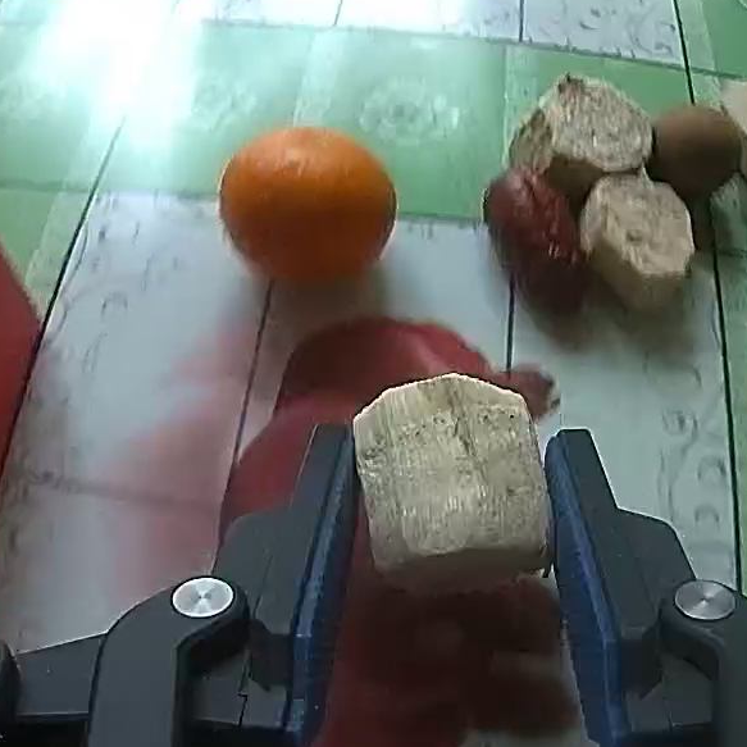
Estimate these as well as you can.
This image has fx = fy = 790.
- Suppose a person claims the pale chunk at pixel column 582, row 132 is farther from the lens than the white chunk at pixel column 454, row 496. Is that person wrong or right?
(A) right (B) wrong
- A
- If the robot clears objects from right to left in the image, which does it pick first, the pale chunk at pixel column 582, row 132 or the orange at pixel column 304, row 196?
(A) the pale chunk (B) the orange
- A
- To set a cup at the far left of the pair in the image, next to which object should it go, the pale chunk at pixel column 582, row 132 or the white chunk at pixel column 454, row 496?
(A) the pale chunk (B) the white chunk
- B
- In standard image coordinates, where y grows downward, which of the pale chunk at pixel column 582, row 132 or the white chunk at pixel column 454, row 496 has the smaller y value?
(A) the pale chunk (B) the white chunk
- A
